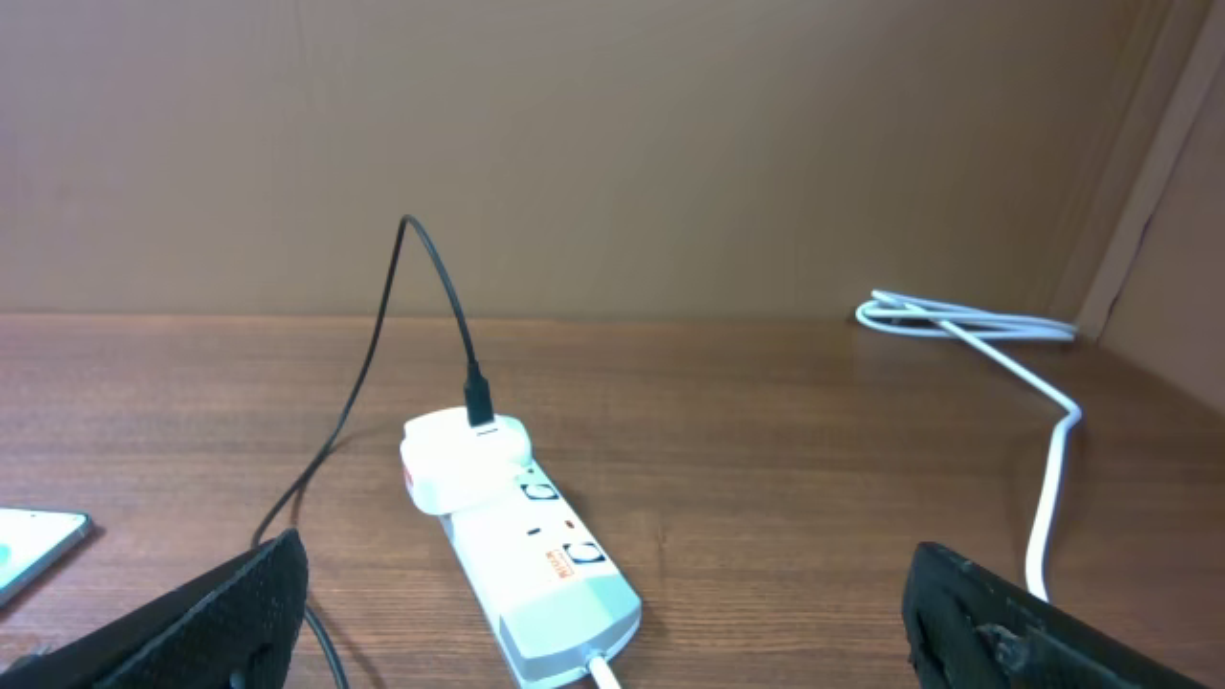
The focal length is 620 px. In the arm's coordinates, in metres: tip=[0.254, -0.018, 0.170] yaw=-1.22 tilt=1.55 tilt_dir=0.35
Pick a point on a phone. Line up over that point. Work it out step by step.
Phone: at (41, 534)
Where the gripper would land: below the image
Gap right in the image ≈ -0.305 m
Gap up in the image ≈ 0.183 m
Image right, in the arm's axes = (cos(yaw), sin(yaw)) = (cos(-1.22), sin(-1.22)) = (0.344, -0.939)
Image up, in the arm's axes = (-sin(yaw), cos(yaw)) = (0.939, 0.344)
Move = gap right × image right + gap up × image up = -0.305 × (0.344, -0.939) + 0.183 × (0.939, 0.344) = (0.067, 0.349) m
Target = tip + move = (0.254, -0.018) + (0.067, 0.349) = (0.321, 0.331) m
Length of the move = √(0.067² + 0.349²) = 0.355 m
Lined up already (within 0.02 m)? 0.355 ≥ 0.02, so no
